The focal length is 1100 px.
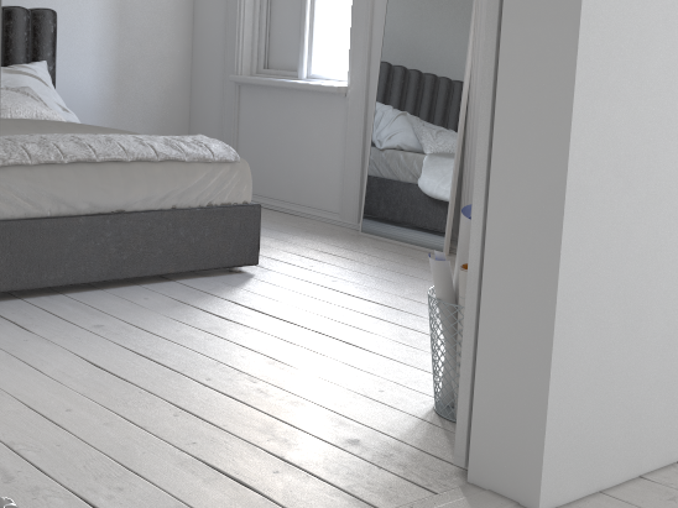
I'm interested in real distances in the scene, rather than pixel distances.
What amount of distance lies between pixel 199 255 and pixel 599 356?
2.52 metres

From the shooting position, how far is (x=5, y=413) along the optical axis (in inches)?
120

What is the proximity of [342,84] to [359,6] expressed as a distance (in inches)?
20.1

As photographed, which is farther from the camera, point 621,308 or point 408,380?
point 408,380

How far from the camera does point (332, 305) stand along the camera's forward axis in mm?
4479

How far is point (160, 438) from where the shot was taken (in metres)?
2.93

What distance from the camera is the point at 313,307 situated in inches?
175

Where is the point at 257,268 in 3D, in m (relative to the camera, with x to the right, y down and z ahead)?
(-0.38, 0.07, 5.12)

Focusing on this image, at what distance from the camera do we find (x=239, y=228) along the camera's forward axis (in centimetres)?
492

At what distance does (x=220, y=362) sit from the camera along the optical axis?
362cm

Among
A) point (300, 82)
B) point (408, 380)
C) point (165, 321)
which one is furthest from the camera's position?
point (300, 82)

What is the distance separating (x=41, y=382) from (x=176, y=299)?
1.16 metres

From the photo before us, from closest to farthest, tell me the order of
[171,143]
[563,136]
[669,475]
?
[563,136], [669,475], [171,143]

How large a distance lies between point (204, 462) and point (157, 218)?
203cm

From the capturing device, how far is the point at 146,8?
7263 millimetres

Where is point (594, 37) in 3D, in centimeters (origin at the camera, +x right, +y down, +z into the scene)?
(57, -48, 240)

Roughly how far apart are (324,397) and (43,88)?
11.4 feet

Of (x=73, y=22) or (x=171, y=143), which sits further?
(x=73, y=22)

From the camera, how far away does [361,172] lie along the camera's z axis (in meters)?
6.31

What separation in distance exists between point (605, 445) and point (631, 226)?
54 centimetres

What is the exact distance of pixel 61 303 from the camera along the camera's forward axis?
14.0 feet

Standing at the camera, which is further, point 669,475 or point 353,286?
point 353,286

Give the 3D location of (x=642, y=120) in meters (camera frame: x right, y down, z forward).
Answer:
(0.72, -0.32, 2.58)
